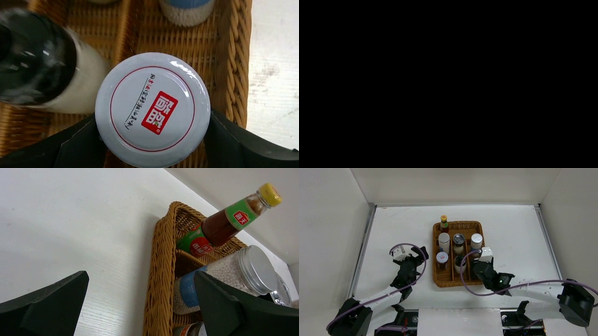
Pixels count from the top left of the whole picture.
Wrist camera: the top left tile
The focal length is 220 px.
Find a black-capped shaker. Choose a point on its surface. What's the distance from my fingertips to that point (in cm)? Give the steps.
Where the fingertips would meet: at (156, 111), depth ≈ 14.9 cm
Black-capped shaker: at (24, 59), depth ≈ 11.2 cm
Ahead = object depth - fingertip depth = 11.2 - 14.9 = -3.7 cm
Right of the fingertips ≈ -6.7 cm
Down from the fingertips ≈ -3.2 cm
Distance = √(ahead² + right² + down²) = √((-3.7)² + (-6.7)² + (-3.2)²) = 8.3 cm
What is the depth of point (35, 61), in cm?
11.7
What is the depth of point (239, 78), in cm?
17.5
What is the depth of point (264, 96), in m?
0.23
